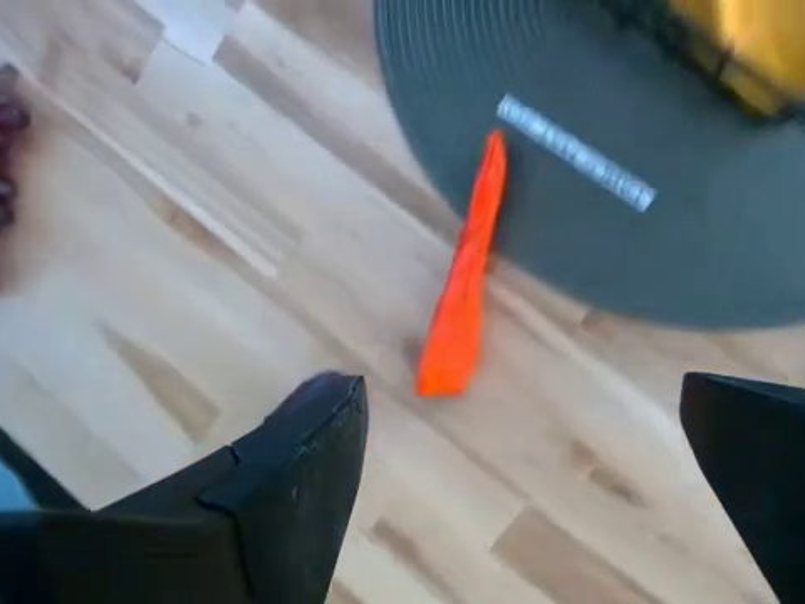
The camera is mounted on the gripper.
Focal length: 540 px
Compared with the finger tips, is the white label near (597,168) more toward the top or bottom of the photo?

top

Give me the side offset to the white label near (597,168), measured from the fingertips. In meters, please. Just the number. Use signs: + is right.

+0.055

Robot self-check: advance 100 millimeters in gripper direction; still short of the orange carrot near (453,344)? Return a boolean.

true

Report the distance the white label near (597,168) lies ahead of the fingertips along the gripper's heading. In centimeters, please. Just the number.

20.6

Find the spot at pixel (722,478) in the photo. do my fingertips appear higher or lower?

higher

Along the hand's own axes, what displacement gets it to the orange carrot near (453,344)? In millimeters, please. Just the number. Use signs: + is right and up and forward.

(-23, -69, +171)

